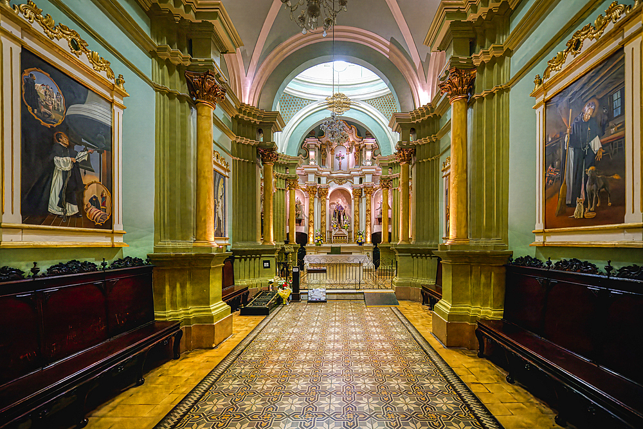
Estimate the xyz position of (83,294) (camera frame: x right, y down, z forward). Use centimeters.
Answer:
(-269, 90, 355)

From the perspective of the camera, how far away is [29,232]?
9.95 ft

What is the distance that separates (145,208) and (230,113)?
16.9 feet

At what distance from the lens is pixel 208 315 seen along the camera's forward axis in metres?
5.16

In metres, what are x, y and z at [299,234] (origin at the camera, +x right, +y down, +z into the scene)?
(-1.68, 1.54, 23.83)

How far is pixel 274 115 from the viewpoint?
1034 cm

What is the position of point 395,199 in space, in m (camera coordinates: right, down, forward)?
(3.41, -0.70, 14.55)

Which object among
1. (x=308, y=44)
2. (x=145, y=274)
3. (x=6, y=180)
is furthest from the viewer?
(x=308, y=44)

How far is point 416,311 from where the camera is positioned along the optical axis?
25.7ft

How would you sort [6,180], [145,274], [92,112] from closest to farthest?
[6,180] → [92,112] → [145,274]

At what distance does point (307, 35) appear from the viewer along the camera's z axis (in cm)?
1027

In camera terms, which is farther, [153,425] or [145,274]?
[145,274]

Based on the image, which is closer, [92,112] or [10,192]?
[10,192]

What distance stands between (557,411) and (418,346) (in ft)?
7.62

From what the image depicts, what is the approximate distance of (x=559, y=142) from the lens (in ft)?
12.6

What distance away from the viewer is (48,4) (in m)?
3.30

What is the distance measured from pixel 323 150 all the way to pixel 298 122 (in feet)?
20.5

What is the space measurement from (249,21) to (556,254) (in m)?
9.12

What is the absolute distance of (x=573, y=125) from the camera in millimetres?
3592

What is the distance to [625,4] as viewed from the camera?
2.93m

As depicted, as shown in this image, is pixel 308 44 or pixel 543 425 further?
pixel 308 44

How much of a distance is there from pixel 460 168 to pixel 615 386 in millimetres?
3752

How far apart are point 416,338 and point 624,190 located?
384 centimetres
